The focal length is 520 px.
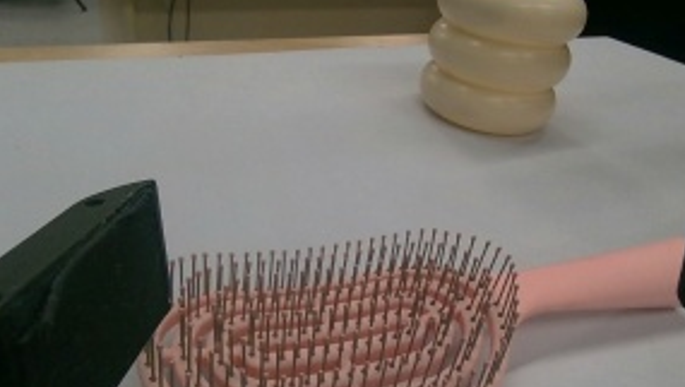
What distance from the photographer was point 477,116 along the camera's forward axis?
1.185 feet

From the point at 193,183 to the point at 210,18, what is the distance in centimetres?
145.7

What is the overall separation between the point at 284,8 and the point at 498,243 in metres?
1.575

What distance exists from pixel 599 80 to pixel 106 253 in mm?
560

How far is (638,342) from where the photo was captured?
0.209 meters

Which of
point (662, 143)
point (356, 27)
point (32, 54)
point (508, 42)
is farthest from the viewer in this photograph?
point (356, 27)

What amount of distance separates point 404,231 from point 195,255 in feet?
0.327

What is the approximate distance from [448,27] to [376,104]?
0.077 metres

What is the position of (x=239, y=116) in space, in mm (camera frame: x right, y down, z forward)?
(-68, -51, 349)

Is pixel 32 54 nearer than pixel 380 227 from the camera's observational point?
No

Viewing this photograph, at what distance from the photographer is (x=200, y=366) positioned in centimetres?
15.3

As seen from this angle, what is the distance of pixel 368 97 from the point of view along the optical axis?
406 mm

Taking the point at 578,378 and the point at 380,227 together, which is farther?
the point at 380,227

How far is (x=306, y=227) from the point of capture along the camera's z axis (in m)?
0.250

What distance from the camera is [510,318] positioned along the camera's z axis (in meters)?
0.184

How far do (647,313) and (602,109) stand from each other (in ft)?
0.919

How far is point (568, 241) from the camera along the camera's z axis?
0.872 feet

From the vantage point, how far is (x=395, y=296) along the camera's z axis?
0.617 feet

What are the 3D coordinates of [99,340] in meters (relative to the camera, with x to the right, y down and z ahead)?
(-0.033, 0.020, 0.073)

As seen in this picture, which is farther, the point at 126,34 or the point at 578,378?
the point at 126,34

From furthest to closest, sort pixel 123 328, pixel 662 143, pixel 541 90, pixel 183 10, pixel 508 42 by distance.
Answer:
pixel 183 10
pixel 662 143
pixel 541 90
pixel 508 42
pixel 123 328

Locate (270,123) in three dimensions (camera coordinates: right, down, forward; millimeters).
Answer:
(-47, -46, 345)

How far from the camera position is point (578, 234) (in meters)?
0.273
